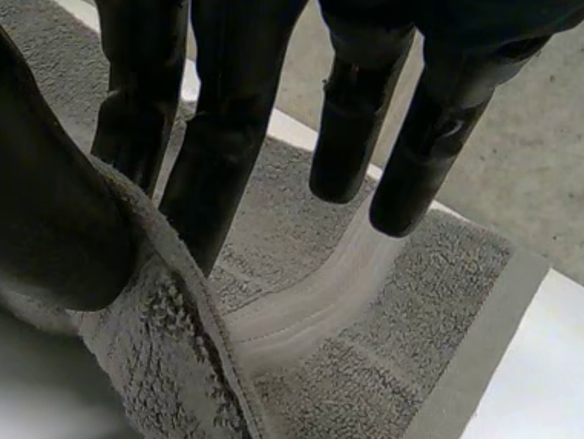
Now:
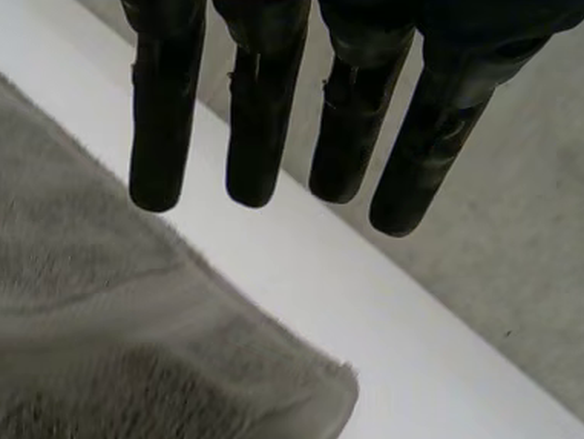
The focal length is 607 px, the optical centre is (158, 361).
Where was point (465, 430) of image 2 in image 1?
out of view
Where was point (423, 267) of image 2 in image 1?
out of view
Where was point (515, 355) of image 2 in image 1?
out of view
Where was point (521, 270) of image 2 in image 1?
out of view
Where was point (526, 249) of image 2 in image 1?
out of view
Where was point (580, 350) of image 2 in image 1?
out of view
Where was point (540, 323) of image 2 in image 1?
out of view
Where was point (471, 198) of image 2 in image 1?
out of view
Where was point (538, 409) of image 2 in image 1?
out of view
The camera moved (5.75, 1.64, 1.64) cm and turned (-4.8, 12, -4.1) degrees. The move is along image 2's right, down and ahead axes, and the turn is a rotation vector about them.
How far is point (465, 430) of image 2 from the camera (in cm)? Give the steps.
Same point in image 1: out of view, so can't triangulate
Depth ≈ 42.9 cm
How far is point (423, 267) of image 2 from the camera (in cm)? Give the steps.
Same point in image 1: out of view, so can't triangulate
Depth ≈ 59.2 cm
